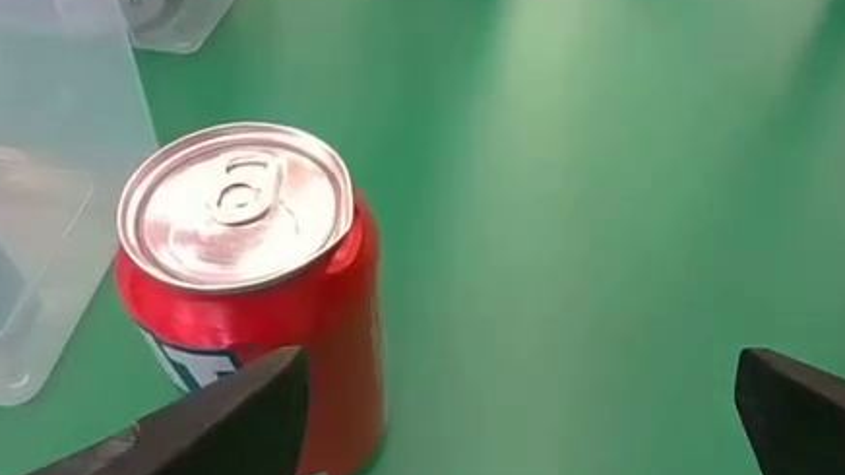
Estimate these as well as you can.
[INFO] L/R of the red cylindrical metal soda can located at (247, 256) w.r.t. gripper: Left
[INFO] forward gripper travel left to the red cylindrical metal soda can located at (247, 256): 3 cm
